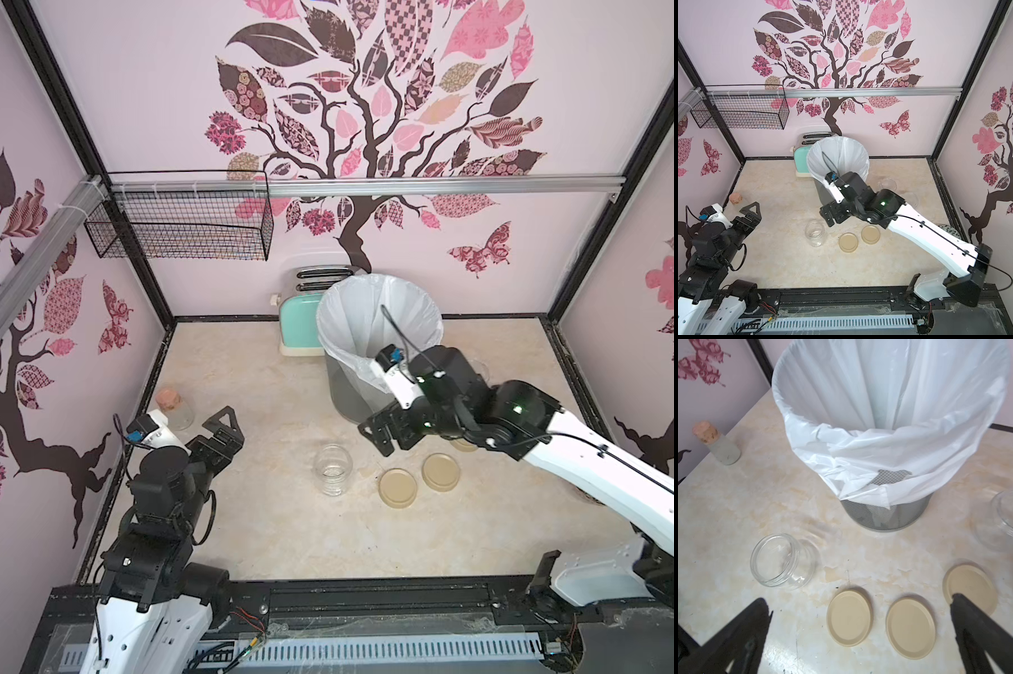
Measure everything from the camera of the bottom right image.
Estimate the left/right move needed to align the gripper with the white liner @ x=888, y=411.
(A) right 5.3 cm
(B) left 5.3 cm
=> (A) right 5.3 cm
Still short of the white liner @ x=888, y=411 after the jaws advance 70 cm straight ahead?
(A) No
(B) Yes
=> (A) No
